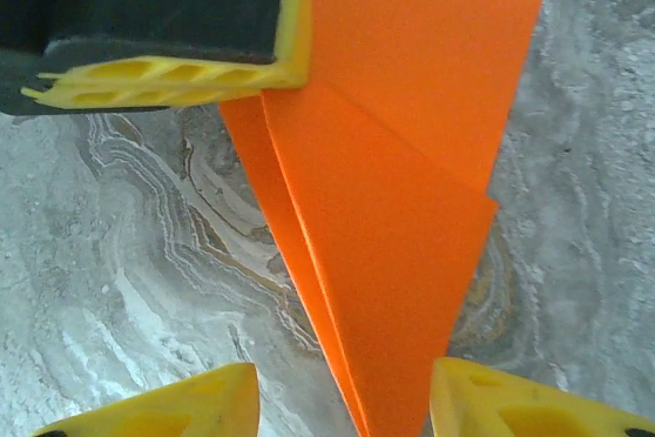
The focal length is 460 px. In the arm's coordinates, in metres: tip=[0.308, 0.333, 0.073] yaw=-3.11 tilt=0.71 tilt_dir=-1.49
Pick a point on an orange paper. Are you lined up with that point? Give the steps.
Orange paper: pixel (398, 222)
Where the gripper would land if lowered vertically: (350, 372)
Error right in the picture ~ 0.014 m
Error up in the picture ~ 0.041 m
Picture right, in the arm's axes = (cos(yaw), sin(yaw)) = (cos(-3.11), sin(-3.11)) = (-1.000, -0.032)
Picture up, in the arm's axes = (-sin(yaw), cos(yaw)) = (0.032, -1.000)
Move = error right * picture right + error up * picture up = 0.014 * (-1.000, -0.032) + 0.041 * (0.032, -1.000) = (-0.013, -0.041) m
Target = tip + move = (0.308, 0.333) + (-0.013, -0.041) = (0.295, 0.292) m
Distance to move = sqrt((-0.013)**2 + (-0.041)**2) = 0.043 m
Lined up (within 0.02 m)? 0.043 >= 0.02, so no
